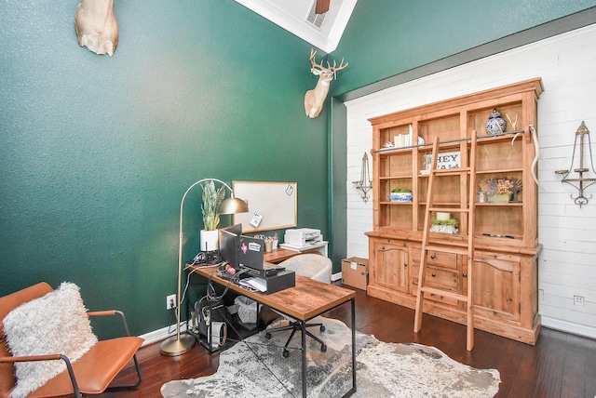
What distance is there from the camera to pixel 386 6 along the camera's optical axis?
3600mm

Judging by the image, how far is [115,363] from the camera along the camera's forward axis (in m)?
1.66

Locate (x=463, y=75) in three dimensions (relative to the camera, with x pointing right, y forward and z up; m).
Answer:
(2.11, 3.43, 1.57)

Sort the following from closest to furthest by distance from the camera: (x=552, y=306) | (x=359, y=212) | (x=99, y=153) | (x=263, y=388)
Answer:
(x=263, y=388) → (x=99, y=153) → (x=552, y=306) → (x=359, y=212)

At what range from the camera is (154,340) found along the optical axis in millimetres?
2611

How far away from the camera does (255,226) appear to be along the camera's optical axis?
349 cm

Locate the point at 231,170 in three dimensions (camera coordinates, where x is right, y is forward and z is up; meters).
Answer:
(-0.79, 3.21, 0.34)

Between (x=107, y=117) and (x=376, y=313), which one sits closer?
(x=107, y=117)

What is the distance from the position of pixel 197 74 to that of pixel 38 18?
1.24 metres

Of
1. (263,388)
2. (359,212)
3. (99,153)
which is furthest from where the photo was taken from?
(359,212)

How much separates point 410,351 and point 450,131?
268 cm

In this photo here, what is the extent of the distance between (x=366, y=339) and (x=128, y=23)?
371 centimetres

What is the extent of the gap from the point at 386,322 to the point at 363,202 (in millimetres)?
1968

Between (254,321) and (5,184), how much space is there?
7.78 feet

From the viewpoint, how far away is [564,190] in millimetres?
2744

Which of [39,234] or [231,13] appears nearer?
[39,234]

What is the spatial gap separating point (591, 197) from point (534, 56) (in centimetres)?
160

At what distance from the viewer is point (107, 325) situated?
93.4 inches

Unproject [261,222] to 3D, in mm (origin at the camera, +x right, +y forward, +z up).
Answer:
(-486, 3549, -314)

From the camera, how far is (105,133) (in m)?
2.34

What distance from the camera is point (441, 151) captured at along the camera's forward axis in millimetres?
3533

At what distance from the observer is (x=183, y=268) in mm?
2799
